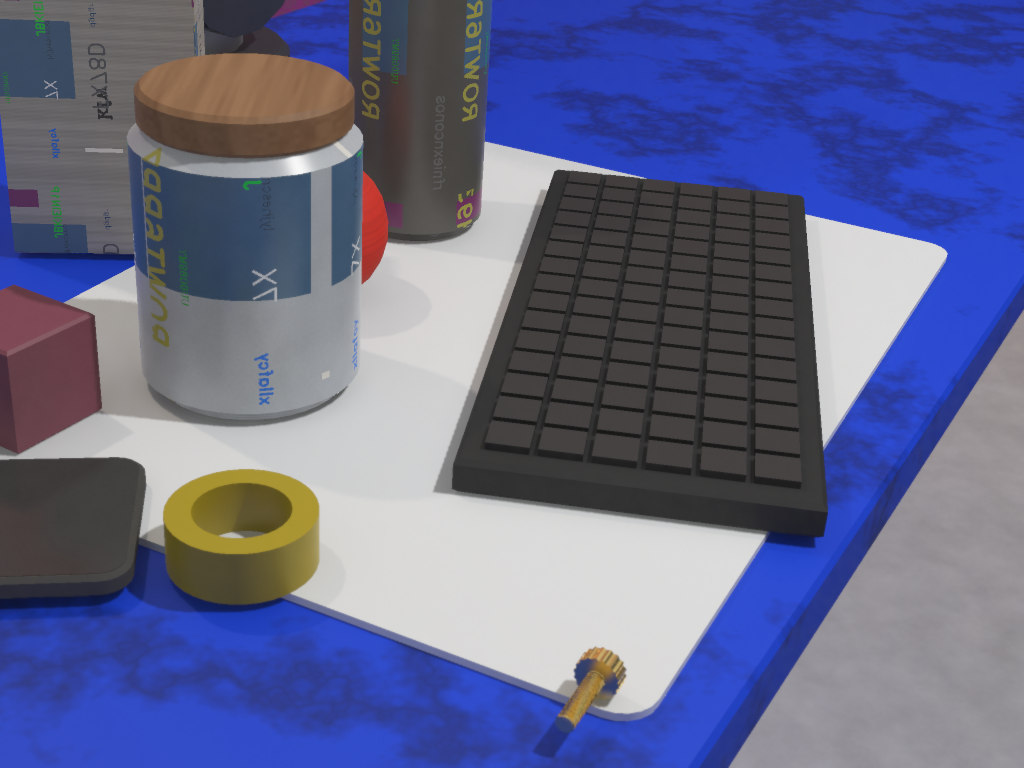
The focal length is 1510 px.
- the jar seen at x=247, y=233-the bolt seen at x=592, y=684 closer to camera: bolt
- the spot at pixel x=416, y=39 z-depth (centimeters): 67.4
- closer one (the spot at pixel x=91, y=356, the spot at pixel x=85, y=52): spot at pixel x=91, y=356
- measured depth of the spot at pixel x=183, y=503 (centimeters): 48.2
- the keyboard seen at x=657, y=360 z-depth (centimeters): 60.1
- estimated depth of the spot at pixel x=765, y=746 (centimeters): 158.1
- the spot at pixel x=915, y=428 depth from viewpoint (centimeters): 60.0
